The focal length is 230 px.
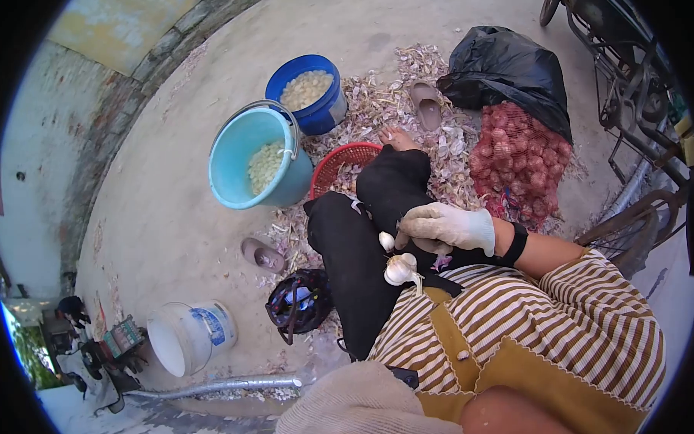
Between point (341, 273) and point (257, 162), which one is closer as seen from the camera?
point (341, 273)

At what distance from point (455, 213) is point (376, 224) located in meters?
0.186

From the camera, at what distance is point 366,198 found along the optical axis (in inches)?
17.80

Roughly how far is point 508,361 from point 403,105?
2.852ft

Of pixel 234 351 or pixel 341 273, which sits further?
pixel 234 351

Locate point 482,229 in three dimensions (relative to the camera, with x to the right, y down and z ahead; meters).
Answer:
(0.176, 0.015, 0.266)

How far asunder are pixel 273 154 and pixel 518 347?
911mm

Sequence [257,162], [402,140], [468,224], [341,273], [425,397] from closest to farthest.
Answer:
1. [425,397]
2. [468,224]
3. [341,273]
4. [402,140]
5. [257,162]

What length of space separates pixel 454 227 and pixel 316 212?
265 millimetres

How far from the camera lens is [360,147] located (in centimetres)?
78.2

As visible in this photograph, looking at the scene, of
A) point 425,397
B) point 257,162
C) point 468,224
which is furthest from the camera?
point 257,162

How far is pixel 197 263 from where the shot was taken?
3.356 ft

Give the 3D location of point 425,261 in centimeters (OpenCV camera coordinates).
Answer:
(13.6, 7.6, 38.4)

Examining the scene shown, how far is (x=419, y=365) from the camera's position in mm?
199

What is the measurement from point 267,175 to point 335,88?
0.415 metres

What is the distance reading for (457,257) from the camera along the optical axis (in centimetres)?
34.4

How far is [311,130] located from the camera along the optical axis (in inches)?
32.59

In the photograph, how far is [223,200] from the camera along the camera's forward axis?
65.3 cm

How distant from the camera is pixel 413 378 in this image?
166 millimetres

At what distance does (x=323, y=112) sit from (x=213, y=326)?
3.117ft

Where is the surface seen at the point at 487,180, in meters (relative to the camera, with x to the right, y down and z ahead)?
(0.505, -0.137, 0.728)

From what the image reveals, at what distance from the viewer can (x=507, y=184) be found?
0.666 metres
